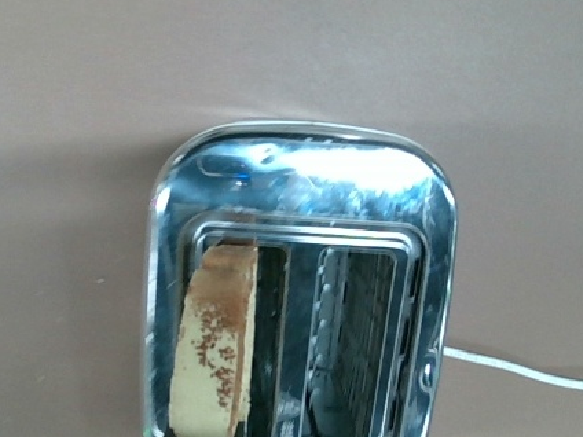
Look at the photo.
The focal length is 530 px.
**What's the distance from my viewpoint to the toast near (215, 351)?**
About 13.7 cm

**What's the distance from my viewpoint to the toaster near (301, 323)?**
About 25.7 cm

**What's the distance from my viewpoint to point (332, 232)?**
About 24.8 cm

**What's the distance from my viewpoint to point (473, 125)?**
About 42.7 cm

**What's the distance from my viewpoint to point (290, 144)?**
About 24.1 cm

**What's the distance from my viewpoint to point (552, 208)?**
About 44.4 cm

